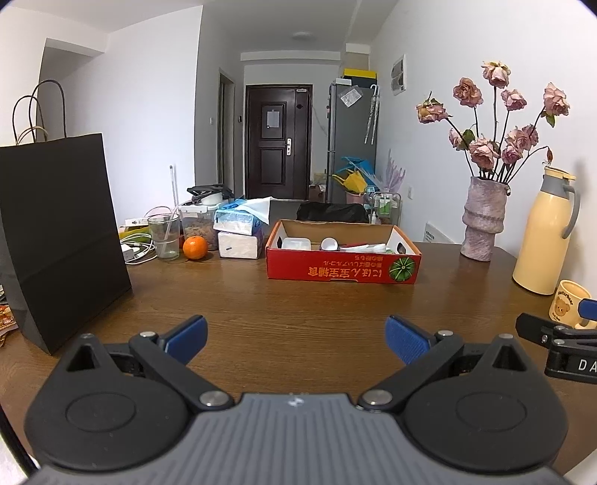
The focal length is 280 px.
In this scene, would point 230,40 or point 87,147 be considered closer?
point 87,147

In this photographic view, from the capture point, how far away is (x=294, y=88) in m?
4.342

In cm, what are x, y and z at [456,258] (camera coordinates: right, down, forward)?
(46.2, 2.8, 72.0)

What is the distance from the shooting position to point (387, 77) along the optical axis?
2.414 meters

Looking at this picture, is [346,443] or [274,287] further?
[274,287]

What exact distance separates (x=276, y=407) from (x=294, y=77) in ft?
16.978

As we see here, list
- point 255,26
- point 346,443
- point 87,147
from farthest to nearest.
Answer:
point 255,26
point 87,147
point 346,443

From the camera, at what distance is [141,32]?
6.912ft

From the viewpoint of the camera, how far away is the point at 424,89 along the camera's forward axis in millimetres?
1598

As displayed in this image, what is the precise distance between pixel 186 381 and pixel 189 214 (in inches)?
27.14

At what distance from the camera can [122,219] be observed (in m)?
2.913

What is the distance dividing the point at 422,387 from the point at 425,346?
0.038m

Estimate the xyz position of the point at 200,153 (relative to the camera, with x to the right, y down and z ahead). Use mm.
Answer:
(-1087, -1072, 2887)

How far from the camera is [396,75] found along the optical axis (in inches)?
80.66

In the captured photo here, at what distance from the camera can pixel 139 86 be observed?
7.738 ft

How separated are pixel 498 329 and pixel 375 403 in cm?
50.7

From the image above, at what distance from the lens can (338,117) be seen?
2.947 meters

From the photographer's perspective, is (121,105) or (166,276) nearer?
(166,276)

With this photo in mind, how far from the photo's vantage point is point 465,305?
1.595ft

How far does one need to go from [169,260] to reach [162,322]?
267mm

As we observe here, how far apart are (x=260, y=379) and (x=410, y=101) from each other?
225.7cm

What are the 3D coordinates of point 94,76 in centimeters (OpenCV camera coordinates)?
(-251.0, -213.3, 225.9)

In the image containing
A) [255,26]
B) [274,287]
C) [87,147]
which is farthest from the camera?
[255,26]
